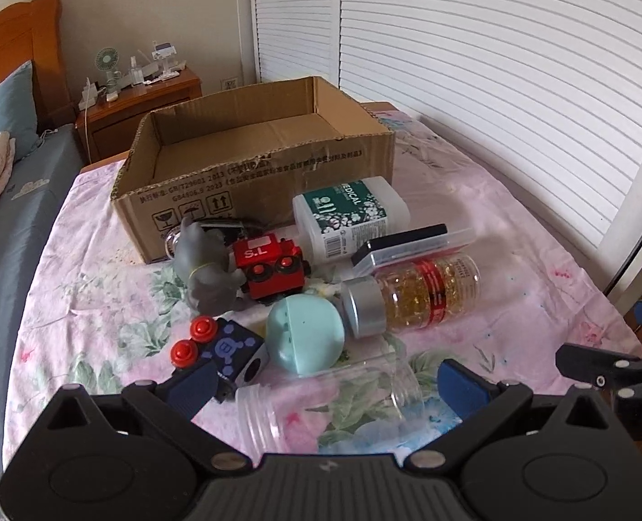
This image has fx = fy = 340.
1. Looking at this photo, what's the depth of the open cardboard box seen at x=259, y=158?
0.257 m
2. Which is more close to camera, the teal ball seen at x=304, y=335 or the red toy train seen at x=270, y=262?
The teal ball
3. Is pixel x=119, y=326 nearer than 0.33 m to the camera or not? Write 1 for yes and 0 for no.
1
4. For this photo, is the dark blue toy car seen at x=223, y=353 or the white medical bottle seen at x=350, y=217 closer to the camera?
The dark blue toy car
